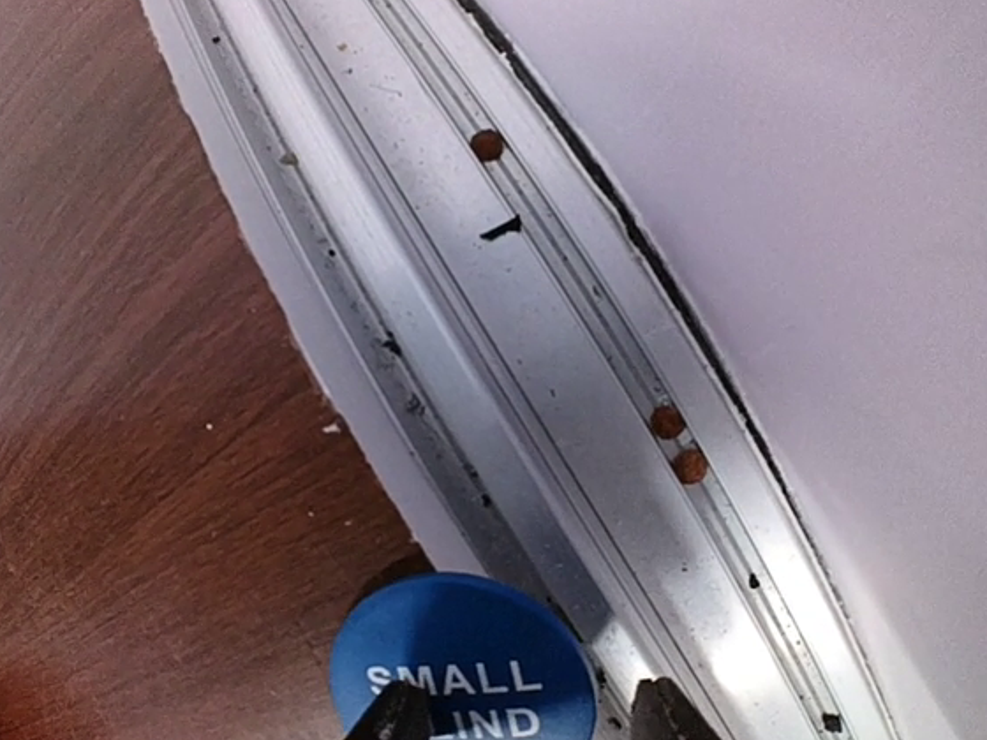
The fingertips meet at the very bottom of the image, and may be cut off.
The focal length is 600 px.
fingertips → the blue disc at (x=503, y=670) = 0.6 inches
